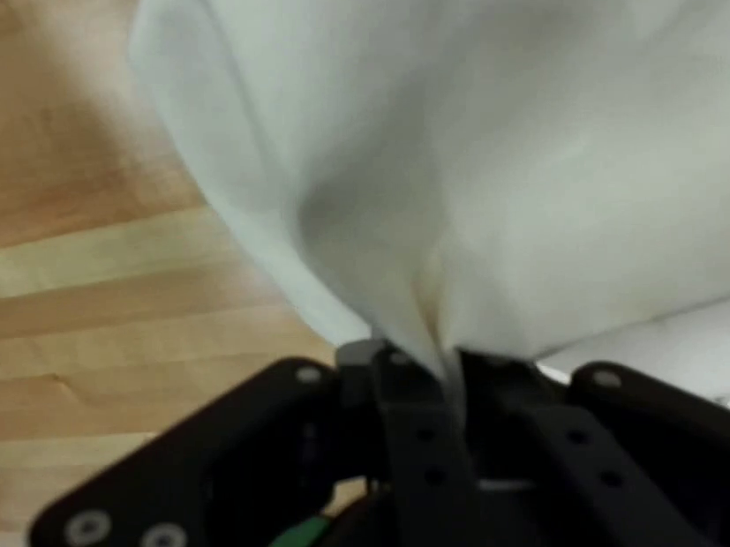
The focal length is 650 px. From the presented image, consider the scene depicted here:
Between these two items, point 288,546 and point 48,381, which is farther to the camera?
point 48,381

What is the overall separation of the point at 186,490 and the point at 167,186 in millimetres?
165

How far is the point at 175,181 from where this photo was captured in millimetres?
231

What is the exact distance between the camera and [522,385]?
12.3cm

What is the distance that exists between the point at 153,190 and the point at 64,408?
6.75 inches

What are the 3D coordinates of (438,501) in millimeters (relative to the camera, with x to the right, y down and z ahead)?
(9, 29, 83)

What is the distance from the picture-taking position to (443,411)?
10.5 centimetres

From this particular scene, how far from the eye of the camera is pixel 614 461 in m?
0.096

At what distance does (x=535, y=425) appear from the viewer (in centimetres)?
10.2

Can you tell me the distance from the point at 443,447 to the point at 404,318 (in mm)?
54

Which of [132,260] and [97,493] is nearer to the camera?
[97,493]

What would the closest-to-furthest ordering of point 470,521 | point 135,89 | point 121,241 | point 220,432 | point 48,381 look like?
1. point 470,521
2. point 220,432
3. point 135,89
4. point 121,241
5. point 48,381

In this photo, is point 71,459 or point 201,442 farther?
point 71,459

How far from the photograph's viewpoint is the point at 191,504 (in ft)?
0.284

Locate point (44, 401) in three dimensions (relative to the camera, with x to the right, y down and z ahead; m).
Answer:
(-0.174, 0.070, 0.338)

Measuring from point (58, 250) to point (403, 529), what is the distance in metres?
0.231

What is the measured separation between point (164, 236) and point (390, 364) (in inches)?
5.99

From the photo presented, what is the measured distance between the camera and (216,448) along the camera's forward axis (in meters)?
0.097

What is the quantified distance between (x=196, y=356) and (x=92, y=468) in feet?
0.473

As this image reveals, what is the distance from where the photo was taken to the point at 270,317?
27.1cm

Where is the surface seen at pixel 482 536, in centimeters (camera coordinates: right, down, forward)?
(1.3, 3.0, 7.6)

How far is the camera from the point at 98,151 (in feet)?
0.741

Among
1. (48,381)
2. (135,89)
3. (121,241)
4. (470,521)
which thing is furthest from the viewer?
(48,381)
